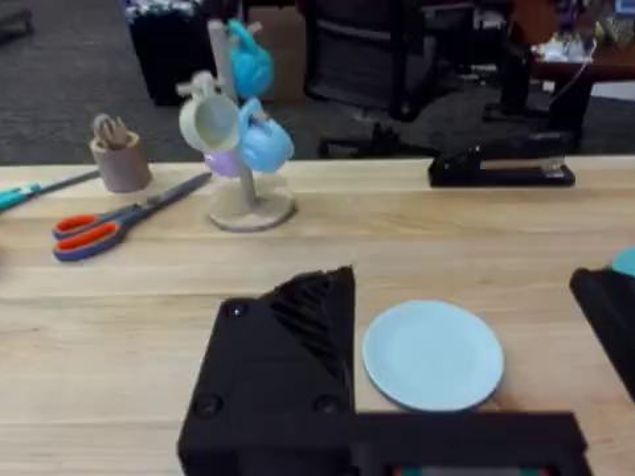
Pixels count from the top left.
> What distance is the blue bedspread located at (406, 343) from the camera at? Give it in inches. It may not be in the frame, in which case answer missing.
missing
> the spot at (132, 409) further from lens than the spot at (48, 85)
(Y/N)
N
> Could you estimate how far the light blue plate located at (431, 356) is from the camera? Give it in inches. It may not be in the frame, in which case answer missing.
approximately 15.4 inches
